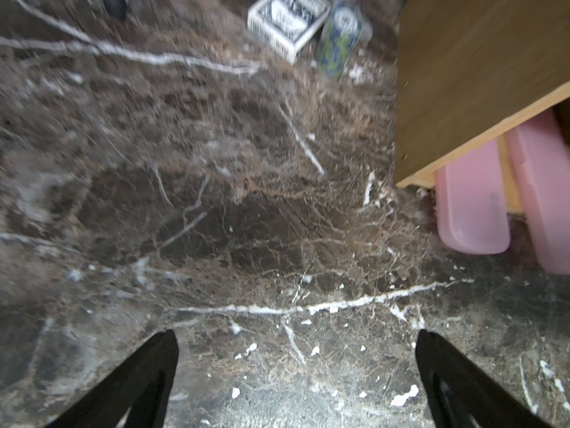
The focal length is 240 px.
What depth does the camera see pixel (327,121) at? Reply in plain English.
0.270 metres, roughly.
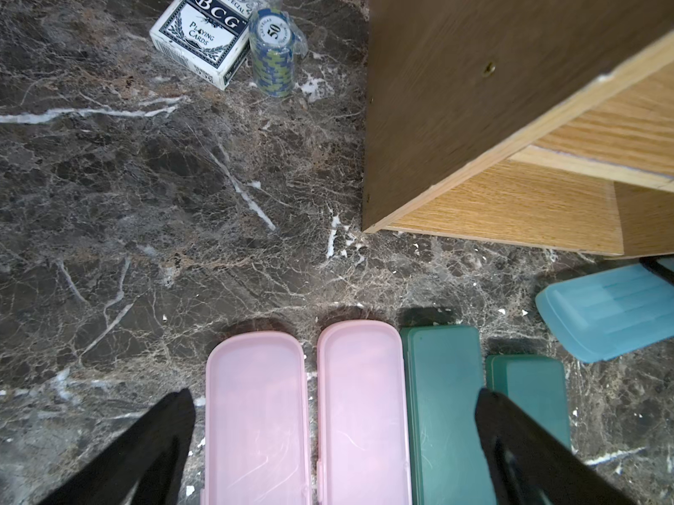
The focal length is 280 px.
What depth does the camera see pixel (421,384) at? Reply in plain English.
0.242 metres, roughly.
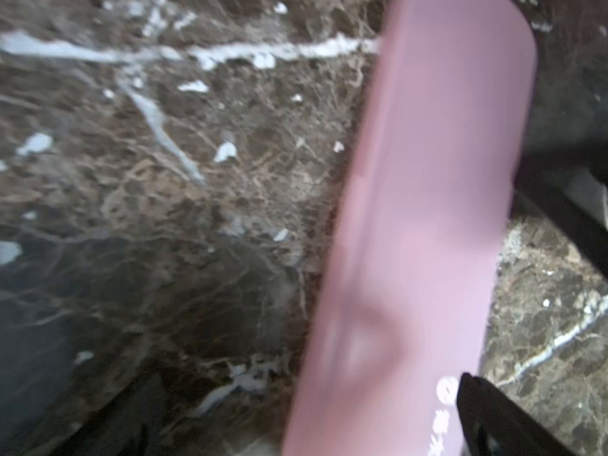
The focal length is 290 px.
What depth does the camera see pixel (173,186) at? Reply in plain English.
0.102 metres, roughly.
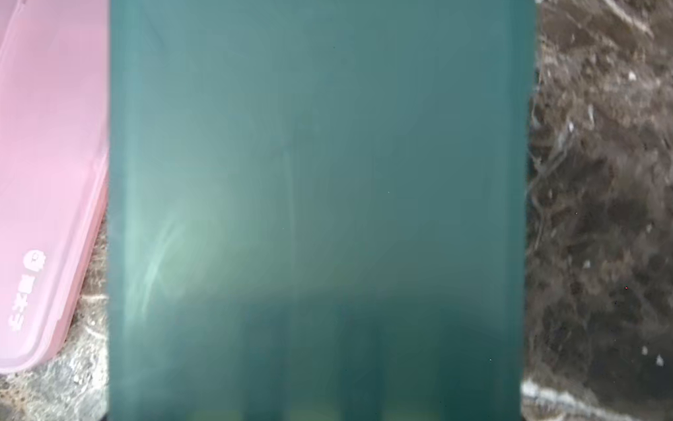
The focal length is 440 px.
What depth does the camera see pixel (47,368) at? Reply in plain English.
0.244 metres, roughly.
